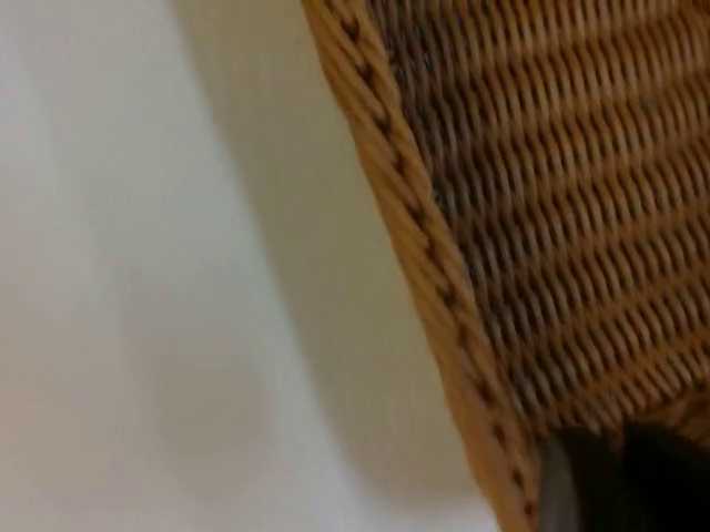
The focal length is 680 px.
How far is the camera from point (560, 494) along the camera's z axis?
10.5 centimetres

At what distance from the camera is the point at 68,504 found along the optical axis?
8.51 inches

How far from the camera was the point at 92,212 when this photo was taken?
0.741 feet

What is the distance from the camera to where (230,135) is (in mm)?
238

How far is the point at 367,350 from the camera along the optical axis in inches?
9.58

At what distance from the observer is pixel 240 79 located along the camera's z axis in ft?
0.787

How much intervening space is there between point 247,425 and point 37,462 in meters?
0.066

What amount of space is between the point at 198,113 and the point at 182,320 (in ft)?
0.235

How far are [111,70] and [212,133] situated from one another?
0.038 metres

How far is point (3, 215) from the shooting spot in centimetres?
22.0

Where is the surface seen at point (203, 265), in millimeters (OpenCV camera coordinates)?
(-53, -4, 233)

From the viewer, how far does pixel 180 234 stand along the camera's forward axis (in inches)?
9.12

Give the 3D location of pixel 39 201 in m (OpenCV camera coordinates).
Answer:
(-0.104, -0.025, 0.223)

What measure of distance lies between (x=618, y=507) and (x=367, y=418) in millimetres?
161

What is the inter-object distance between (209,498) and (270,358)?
5.0 cm

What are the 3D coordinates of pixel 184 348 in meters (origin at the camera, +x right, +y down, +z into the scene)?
(-0.059, 0.024, 0.229)

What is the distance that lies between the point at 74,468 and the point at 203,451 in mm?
40

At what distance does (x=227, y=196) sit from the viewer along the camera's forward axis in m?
0.236
